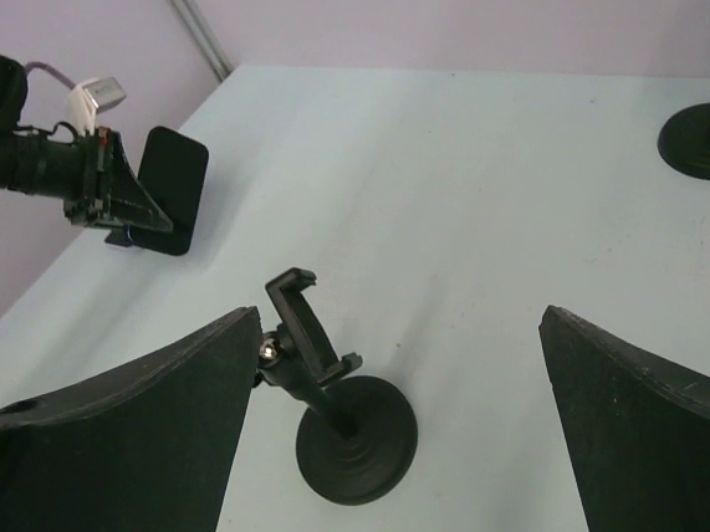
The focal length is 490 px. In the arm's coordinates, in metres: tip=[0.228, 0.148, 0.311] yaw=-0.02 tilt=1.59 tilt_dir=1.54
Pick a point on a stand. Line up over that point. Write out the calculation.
Stand: pixel (357, 429)
Spot straight below the gripper: (510, 524)
Offset right in the picture ≈ -0.121 m
Offset up in the picture ≈ 0.081 m
Picture right, in the arm's axes = (cos(yaw), sin(yaw)) = (cos(-0.02), sin(-0.02)) = (1.000, -0.020)
Picture up, in the arm's axes = (-sin(yaw), cos(yaw)) = (0.020, 1.000)
Move = offset right * picture right + offset up * picture up = -0.121 * (1.000, -0.020) + 0.081 * (0.020, 1.000) = (-0.119, 0.083) m
Target = tip + move = (0.228, 0.148) + (-0.119, 0.083) = (0.109, 0.231) m
Distance to move = sqrt((-0.119)^2 + 0.083^2) = 0.145 m
Already lined up (within 0.02 m)? 0.145 >= 0.02, so no
